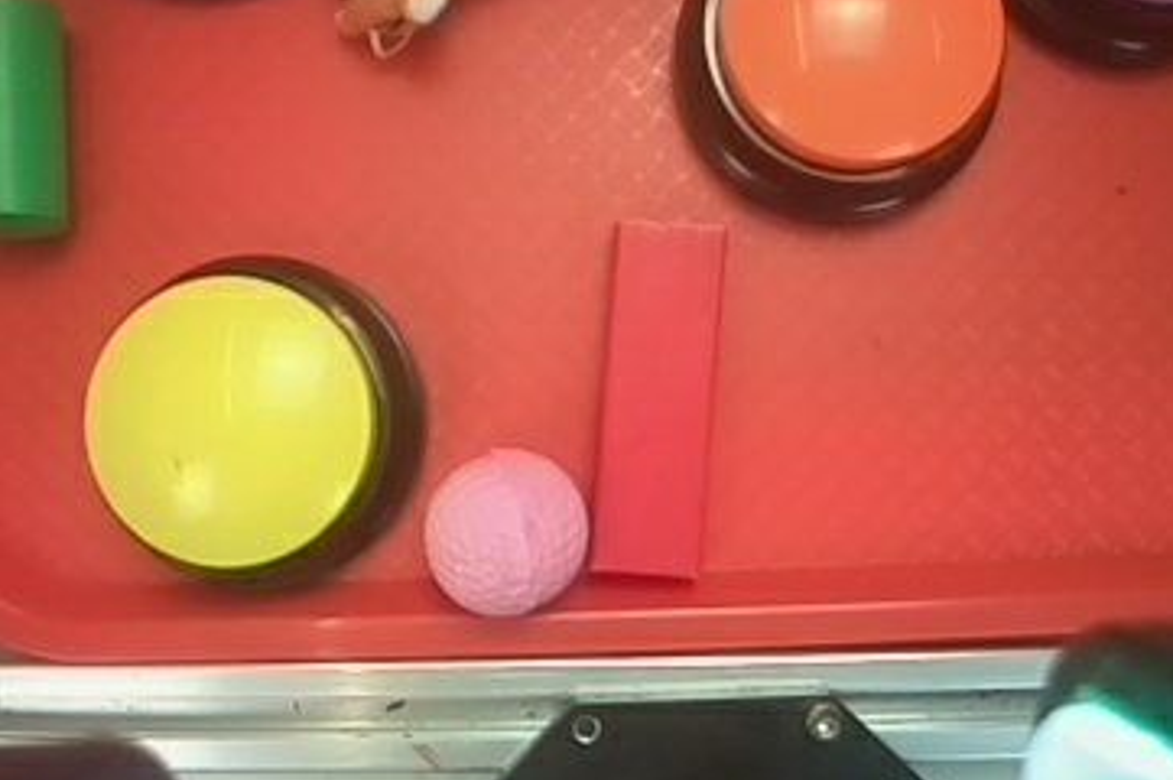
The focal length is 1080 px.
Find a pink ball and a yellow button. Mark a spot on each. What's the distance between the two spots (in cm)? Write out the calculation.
Pink ball: at (511, 508), depth ~ 25.0 cm
Yellow button: at (229, 388), depth ~ 24.8 cm
Gap across the image ~ 7.2 cm
Depth gap = 25.0 - 24.8 = 0.2 cm
Straight-line distance = sqrt(gap across the image**2 + depth gap**2) = sqrt(7.2**2 + 0.2**2) = 7.2 cm
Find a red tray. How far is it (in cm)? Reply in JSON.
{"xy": [1057, 401], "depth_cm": 28.2}
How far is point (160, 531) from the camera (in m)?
0.25
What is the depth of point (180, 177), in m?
0.28
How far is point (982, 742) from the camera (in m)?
0.27
